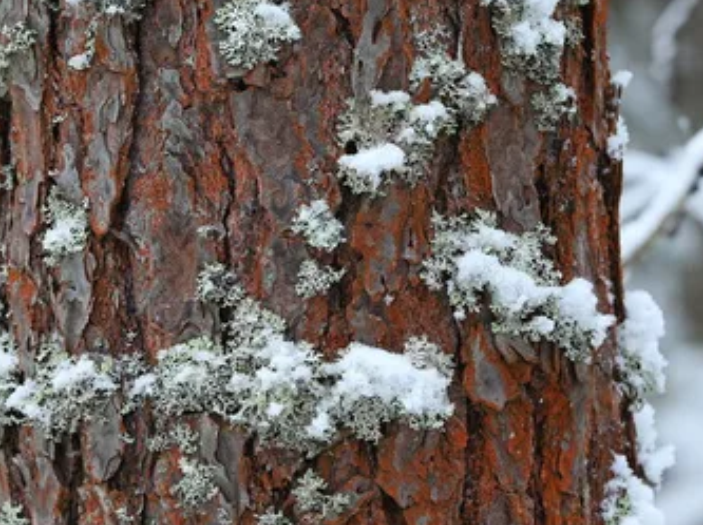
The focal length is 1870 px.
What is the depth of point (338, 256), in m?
0.89
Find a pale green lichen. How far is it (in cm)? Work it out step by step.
Position in the image: (294, 378)
Endpoints: (157, 361), (450, 403)
Size in the image = sqrt((450 - 157)^2 + (403 - 361)^2) = 296 px
Real size: about 14.0 cm
Depth = focal length * real size / size in the image = 1870 * 14.0 / 296 = 88.4 cm
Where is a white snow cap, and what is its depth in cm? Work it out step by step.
Position in the image: (391, 380)
Endpoints: (332, 365), (450, 401)
Size in the image = sqrt((450 - 332)^2 + (401 - 365)^2) = 123 px
Real size: about 5.8 cm
Depth = focal length * real size / size in the image = 1870 * 5.8 / 123 = 88.2 cm
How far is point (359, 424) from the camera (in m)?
0.88
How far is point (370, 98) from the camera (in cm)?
88.4
